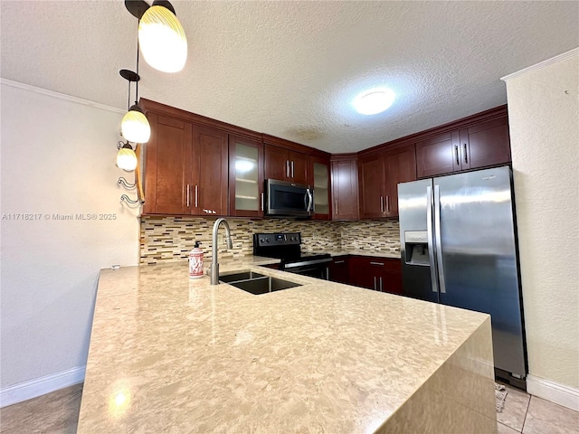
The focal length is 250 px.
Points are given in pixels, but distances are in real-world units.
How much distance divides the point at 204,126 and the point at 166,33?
5.43ft

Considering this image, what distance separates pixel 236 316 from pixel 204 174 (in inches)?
70.5

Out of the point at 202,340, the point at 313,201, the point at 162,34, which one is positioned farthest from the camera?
the point at 313,201

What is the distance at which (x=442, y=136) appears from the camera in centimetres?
259

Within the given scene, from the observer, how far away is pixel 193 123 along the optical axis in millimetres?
2291

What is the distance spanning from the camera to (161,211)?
2.11 meters

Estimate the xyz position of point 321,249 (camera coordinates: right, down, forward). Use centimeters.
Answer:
(49, 49, 372)

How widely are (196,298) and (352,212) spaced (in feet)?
8.77

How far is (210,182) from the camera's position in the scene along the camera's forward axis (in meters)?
2.39

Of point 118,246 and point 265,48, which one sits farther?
point 118,246

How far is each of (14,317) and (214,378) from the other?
90.0 inches

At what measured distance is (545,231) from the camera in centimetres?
163

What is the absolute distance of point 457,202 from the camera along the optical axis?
196 cm

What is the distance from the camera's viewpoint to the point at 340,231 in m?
4.02

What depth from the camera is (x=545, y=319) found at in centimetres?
161

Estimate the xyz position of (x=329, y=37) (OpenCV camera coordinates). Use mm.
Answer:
(229, -1022, 1396)

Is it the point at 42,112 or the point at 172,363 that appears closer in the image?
the point at 172,363

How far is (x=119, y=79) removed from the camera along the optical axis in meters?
1.76

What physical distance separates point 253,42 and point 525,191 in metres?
2.06

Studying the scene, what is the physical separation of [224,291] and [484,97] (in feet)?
8.16

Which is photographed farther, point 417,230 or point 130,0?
point 417,230

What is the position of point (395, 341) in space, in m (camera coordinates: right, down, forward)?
(0.28, 0.33, 0.65)

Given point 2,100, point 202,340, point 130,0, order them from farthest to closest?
1. point 2,100
2. point 130,0
3. point 202,340
